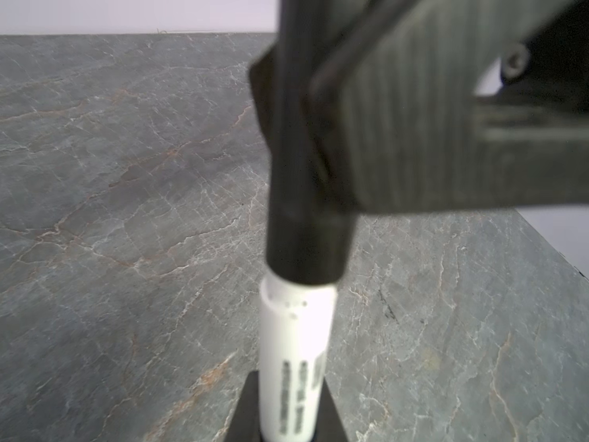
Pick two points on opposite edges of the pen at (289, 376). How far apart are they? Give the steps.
True size ≈ 1.3 cm
Endpoints: (258, 371), (323, 382)
Size in the image = √((323 − 258)² + (382 − 371)²) = 66 px
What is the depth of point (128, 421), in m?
0.170
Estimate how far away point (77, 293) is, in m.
0.196
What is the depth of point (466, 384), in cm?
25.6
